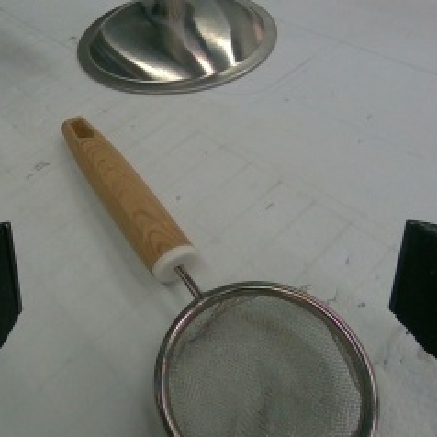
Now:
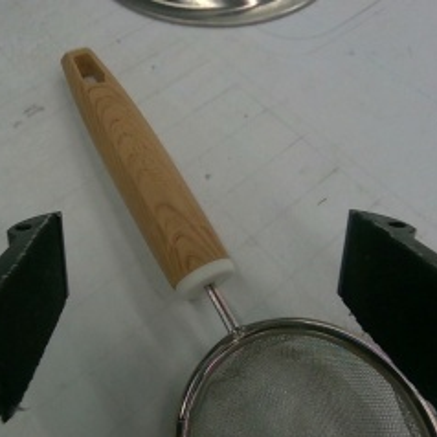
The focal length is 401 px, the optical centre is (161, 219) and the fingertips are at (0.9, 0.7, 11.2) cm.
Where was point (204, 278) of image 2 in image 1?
[172, 259]
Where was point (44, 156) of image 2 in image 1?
[50, 196]
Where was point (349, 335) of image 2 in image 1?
[291, 292]
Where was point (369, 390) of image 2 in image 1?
[312, 335]
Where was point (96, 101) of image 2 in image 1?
[87, 150]
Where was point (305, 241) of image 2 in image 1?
[258, 236]
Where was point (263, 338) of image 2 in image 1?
[222, 301]
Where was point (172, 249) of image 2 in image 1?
[147, 243]
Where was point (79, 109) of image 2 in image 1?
[76, 159]
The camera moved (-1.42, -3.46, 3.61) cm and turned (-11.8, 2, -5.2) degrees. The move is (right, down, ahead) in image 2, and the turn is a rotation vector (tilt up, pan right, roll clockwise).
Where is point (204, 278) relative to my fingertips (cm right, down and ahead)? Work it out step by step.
Match in image 1: (172, 259)
Lens distortion: small
Without the rotation = (172, 259) rotated by (11.8, -2, 5.2) degrees = (158, 176)
Parallax in y = 176 - 278 = -102 px
Pixels from centre = 176 - 219 = -43 px
Depth = (focal length · move down - pixels from centre · move ahead) / parallax = (401 · (-3.46) - (-43) · 3.61) / (-102) = (-1387.46 - (-155.23)) / (-102) = -1232.23 / (-102) = 12.1 cm
Right of the camera = (x - centre x) · depth / focal length = (204 - 161) · 12.1 / 401 = 1.3 cm
Down from the camera = (y - centre y) · depth / focal length = (278 - 219) · 12.1 / 401 = 1.8 cm
From the fingertips = (right, down, depth) - fingertips = (1.3, 1.8, 12.1) - (0.9, 0.7, 11.2) = (0.4, 1.1, 0.9) cm
Would closing now pinch that exact spot? maybe
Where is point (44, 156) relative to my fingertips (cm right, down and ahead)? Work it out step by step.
Match in image 1: (50, 196)
Lens distortion: small
Without the rotation = (50, 196) rotated by (11.8, -2, 5.2) degrees = (37, 99)
Parallax in y = 99 - 156 = -57 px
Pixels from centre = 99 - 219 = -120 px
Depth = (focal length · move down - pixels from centre · move ahead) / parallax = (401 · (-3.46) - (-120) · 3.61) / (-57) = (-1387.46 - (-433.2)) / (-57) = -954.26 / (-57) = 16.7 cm
Right of the camera = (x - centre x) · depth / focal length = (44 - 161) · 16.7 / 401 = -4.9 cm
Down from the camera = (y - centre y) · depth / focal length = (156 - 219) · 16.7 / 401 = -2.6 cm
From the fingertips = (right, down, depth) - fingertips = (-4.9, -2.6, 16.7) - (0.9, 0.7, 11.2) = (-5.8, -3.3, 5.5) cm
Would closing now pinch that exact spot? no
